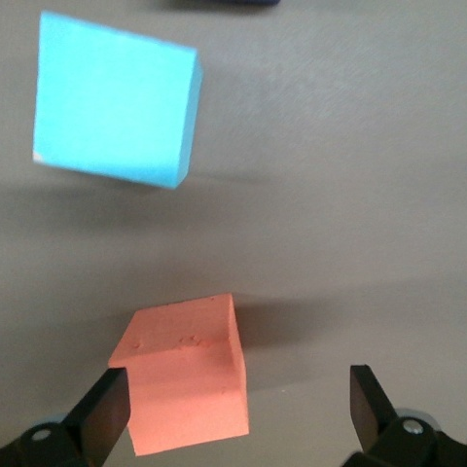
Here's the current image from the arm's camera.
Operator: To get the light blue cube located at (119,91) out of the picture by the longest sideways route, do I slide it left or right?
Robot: right
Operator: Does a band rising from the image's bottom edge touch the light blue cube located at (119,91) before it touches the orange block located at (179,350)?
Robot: no
